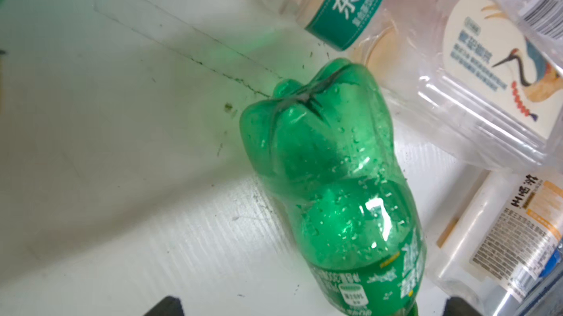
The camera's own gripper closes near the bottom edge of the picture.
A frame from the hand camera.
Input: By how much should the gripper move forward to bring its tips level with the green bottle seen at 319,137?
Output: Something like 1.0 inches.
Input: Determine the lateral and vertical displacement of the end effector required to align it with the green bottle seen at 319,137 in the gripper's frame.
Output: Correction is 0.1 inches to the right and 2.1 inches up.
